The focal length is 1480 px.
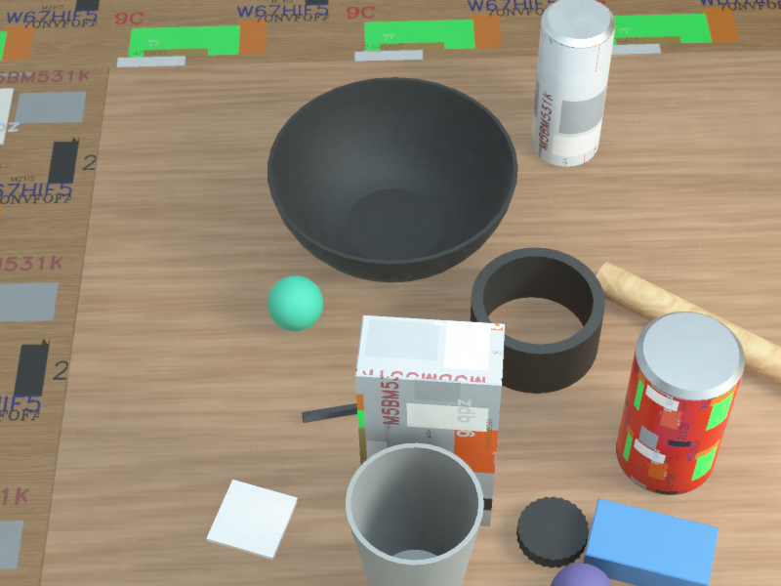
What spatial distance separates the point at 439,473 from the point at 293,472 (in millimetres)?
143

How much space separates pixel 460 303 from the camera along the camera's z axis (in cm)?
107.5

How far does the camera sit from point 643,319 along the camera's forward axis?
1064mm

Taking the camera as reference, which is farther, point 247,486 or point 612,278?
point 612,278

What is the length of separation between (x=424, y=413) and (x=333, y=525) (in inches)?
5.67

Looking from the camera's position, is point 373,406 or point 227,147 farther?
point 227,147

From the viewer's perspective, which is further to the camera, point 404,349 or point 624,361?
point 624,361

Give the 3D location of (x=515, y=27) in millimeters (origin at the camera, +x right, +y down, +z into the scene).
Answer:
(190, -401, 2233)

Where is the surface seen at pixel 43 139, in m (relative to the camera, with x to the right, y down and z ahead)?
(-0.495, -0.219, 2.107)

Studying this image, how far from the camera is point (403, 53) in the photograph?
220.3 centimetres

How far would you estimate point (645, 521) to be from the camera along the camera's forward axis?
3.075 feet

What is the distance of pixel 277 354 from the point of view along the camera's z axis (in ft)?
3.446

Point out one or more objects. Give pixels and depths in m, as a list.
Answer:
- cap (553,531): 0.949 m

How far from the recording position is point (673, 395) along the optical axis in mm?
883

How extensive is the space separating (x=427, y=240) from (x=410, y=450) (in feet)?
0.874

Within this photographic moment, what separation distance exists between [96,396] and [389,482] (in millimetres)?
250

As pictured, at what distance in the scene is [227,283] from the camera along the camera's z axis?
1089 mm

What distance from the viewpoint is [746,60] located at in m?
1.224
